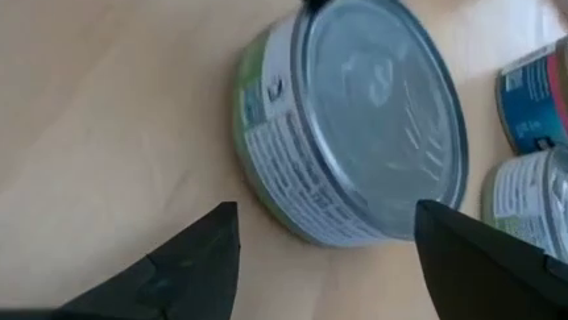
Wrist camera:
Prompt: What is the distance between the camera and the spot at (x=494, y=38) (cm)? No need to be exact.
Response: 29 cm or so.

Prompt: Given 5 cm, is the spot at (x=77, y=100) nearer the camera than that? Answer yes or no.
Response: No.

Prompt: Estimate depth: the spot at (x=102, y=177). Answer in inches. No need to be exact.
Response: 4 in.

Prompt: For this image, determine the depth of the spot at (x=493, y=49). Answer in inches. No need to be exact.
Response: I'd estimate 11 in.

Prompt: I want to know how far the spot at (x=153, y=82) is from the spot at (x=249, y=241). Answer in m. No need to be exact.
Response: 0.06 m or so.

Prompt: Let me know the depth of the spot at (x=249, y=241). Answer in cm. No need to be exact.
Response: Somewhere near 13 cm.

